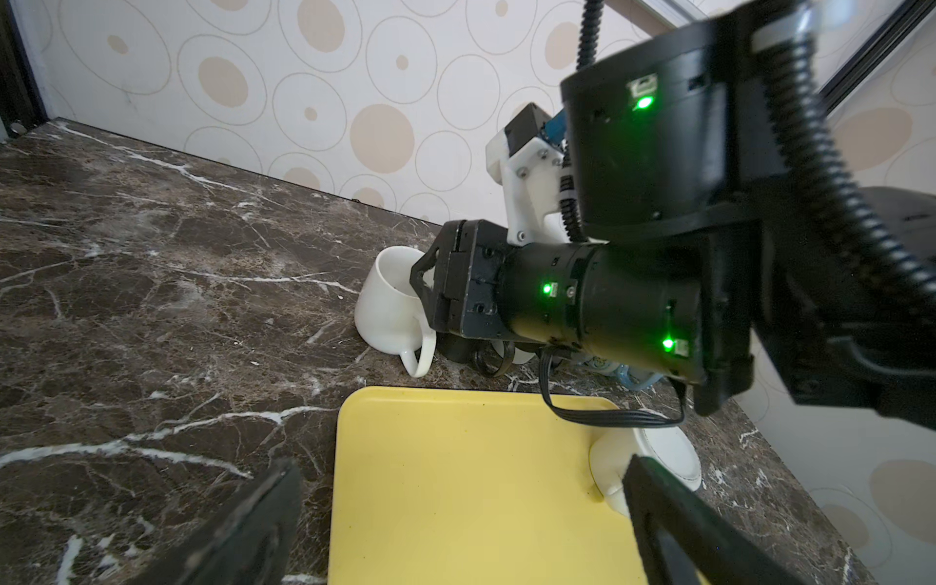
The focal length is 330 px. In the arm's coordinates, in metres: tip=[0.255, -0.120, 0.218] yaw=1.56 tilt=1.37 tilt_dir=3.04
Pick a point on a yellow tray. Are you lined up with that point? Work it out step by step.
Yellow tray: at (469, 496)
Going straight down, the gripper lands: below the image
Error right in the image ≈ 0.101 m
Error up in the image ≈ 0.084 m
Image right, in the arm's axes = (cos(yaw), sin(yaw)) = (cos(1.56), sin(1.56)) = (0.011, 1.000)
Image up, in the arm's axes = (-sin(yaw), cos(yaw)) = (-1.000, 0.011)
Move = error right × image right + error up × image up = 0.101 × (0.011, 1.000) + 0.084 × (-1.000, 0.011) = (-0.083, 0.102) m
New position = tip + move = (0.255, -0.120) + (-0.083, 0.102) = (0.172, -0.018) m
Distance to move = √((-0.083)² + 0.102²) = 0.132 m
Lined up (within 0.02 m)? 0.132 ≥ 0.02, so no
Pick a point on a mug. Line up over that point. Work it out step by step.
Mug: at (391, 323)
Going straight down, the gripper lands: below the image
Error right in the image ≈ -0.009 m
Error up in the image ≈ 0.209 m
Image right, in the arm's axes = (cos(yaw), sin(yaw)) = (cos(1.56), sin(1.56)) = (0.011, 1.000)
Image up, in the arm's axes = (-sin(yaw), cos(yaw)) = (-1.000, 0.011)
Move = error right × image right + error up × image up = -0.009 × (0.011, 1.000) + 0.209 × (-1.000, 0.011) = (-0.209, -0.007) m
New position = tip + move = (0.255, -0.120) + (-0.209, -0.007) = (0.046, -0.127) m
Distance to move = √((-0.209)² + (-0.007)²) = 0.209 m
Lined up before moving (within 0.02 m)? 0.209 ≥ 0.02, so no
